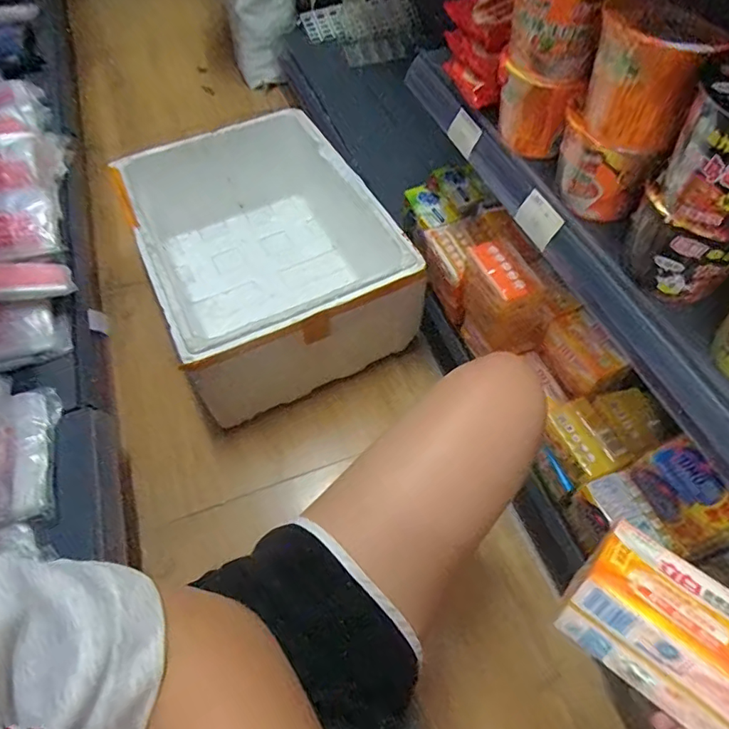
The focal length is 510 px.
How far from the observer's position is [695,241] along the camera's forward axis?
48.8 cm

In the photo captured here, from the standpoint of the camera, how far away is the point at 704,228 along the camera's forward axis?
46.3 centimetres

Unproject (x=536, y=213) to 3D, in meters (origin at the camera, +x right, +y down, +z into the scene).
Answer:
(0.219, -0.192, 0.652)

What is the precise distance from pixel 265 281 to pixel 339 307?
35.3cm

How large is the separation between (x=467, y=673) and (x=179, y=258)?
103.7 centimetres

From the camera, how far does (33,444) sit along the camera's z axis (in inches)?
31.07

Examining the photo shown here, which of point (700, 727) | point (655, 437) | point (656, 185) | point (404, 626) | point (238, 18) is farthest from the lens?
point (238, 18)

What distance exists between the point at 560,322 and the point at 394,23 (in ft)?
4.63

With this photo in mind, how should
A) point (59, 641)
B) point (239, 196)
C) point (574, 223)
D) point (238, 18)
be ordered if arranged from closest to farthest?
point (59, 641)
point (574, 223)
point (239, 196)
point (238, 18)

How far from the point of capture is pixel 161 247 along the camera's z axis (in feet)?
3.98

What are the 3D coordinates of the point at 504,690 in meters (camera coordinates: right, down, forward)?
(0.216, 0.503, 0.787)

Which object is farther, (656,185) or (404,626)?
(656,185)

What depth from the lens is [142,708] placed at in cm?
21.5

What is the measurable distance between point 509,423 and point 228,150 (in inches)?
41.16

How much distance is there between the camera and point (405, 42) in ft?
5.75

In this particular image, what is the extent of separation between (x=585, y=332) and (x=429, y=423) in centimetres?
42.8

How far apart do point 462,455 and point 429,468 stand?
3.4 centimetres

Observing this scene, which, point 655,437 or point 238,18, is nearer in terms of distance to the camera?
point 655,437

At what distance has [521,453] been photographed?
49.1cm

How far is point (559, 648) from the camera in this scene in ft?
2.58

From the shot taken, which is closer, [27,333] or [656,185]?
[656,185]

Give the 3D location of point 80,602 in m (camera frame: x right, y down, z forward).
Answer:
(-0.123, 0.103, 0.221)

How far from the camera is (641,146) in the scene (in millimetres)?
523
